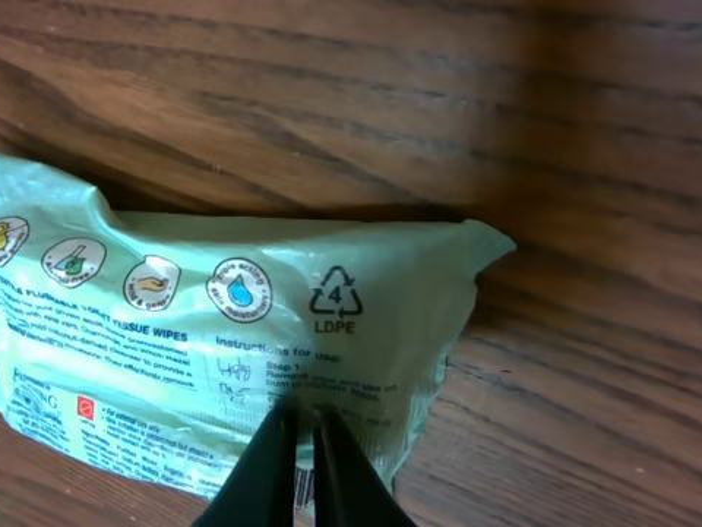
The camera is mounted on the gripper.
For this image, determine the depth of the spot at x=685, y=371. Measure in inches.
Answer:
3.6 inches
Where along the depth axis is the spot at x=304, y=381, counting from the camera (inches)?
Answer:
3.5 inches
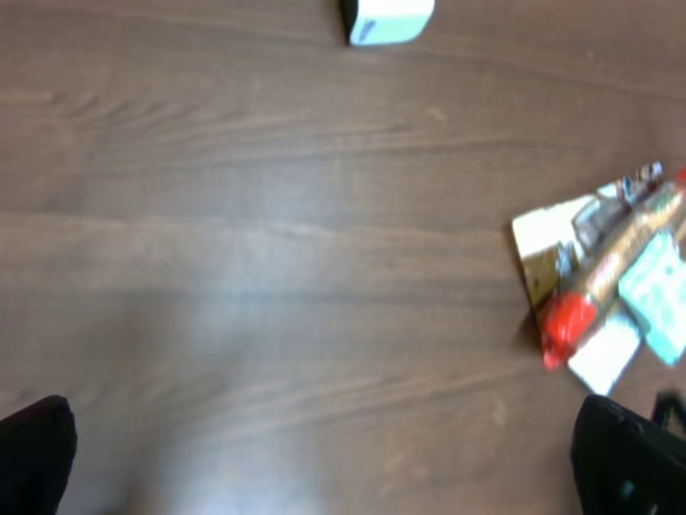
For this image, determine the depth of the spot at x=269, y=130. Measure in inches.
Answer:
19.4 inches
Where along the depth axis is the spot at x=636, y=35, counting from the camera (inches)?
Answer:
26.2 inches
